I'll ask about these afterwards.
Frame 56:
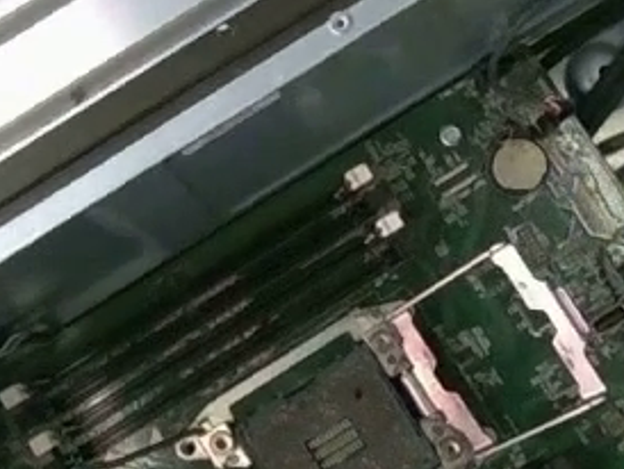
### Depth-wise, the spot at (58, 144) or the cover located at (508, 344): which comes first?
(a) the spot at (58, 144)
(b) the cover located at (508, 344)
(a) the spot at (58, 144)

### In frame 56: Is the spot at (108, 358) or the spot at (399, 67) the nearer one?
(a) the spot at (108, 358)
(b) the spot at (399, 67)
(b) the spot at (399, 67)

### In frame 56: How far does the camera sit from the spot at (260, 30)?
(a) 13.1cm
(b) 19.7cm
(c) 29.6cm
(b) 19.7cm

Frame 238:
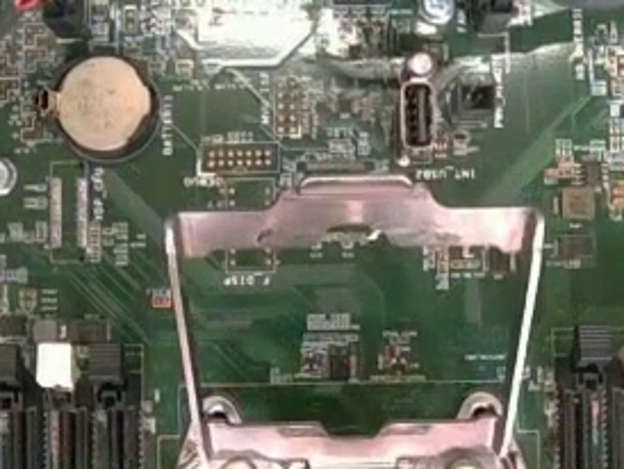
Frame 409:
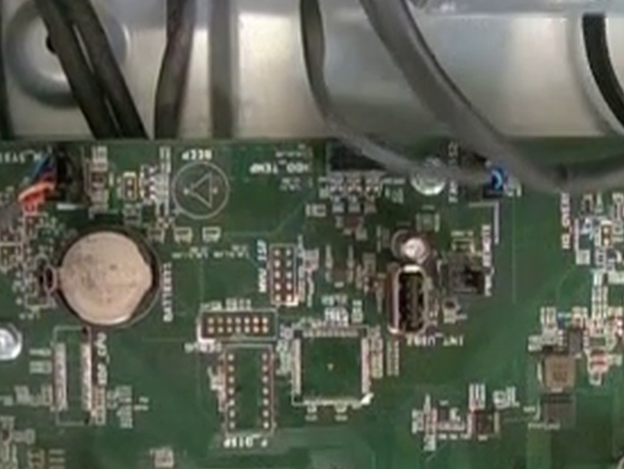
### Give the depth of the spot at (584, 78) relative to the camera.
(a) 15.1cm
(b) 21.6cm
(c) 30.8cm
(b) 21.6cm

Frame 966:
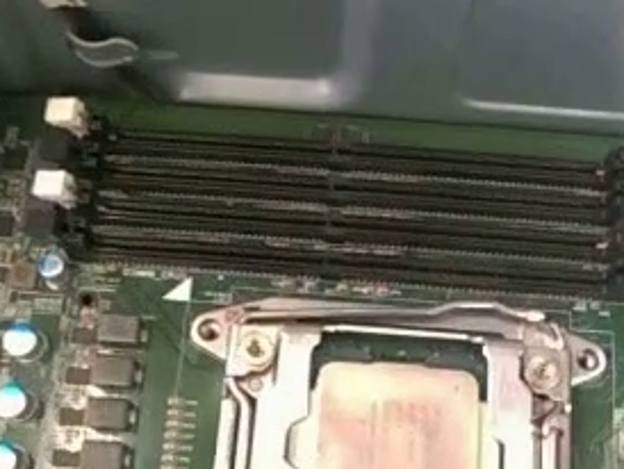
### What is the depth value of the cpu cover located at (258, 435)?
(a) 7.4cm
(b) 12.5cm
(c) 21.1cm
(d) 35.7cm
(c) 21.1cm

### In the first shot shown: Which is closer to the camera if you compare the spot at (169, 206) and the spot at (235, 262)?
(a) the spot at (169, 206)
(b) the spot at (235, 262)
(a) the spot at (169, 206)

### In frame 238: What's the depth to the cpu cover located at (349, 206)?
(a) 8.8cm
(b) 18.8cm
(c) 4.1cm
(b) 18.8cm

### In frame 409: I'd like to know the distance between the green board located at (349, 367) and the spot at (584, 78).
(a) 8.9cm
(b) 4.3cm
(a) 8.9cm

